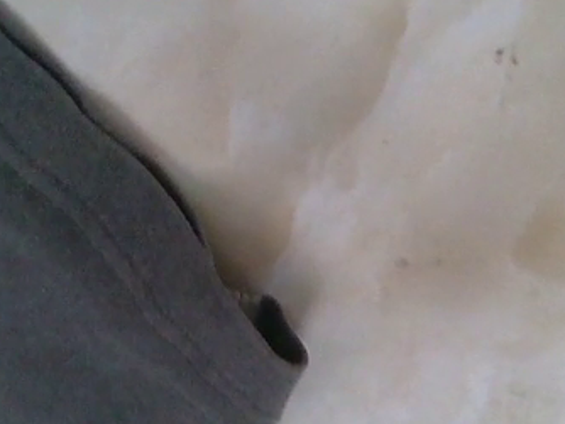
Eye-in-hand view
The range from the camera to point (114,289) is 14.7 centimeters.
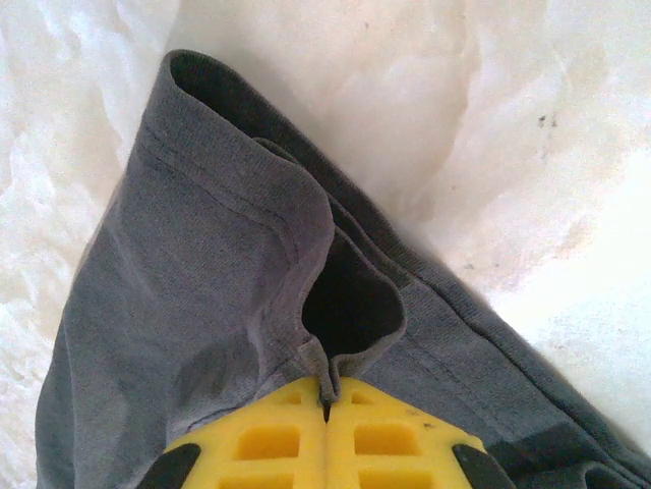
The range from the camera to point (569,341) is 10.5 centimeters.
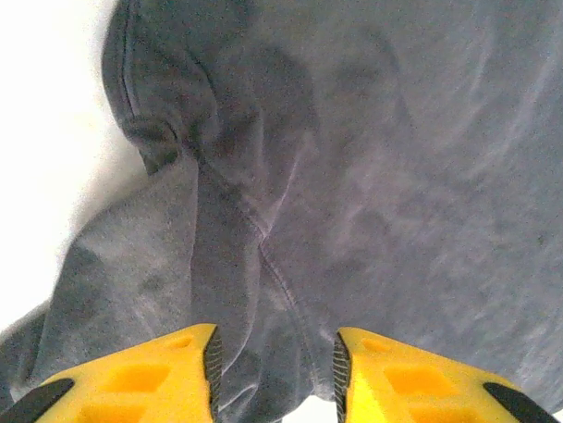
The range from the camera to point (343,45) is 18.5 centimeters.
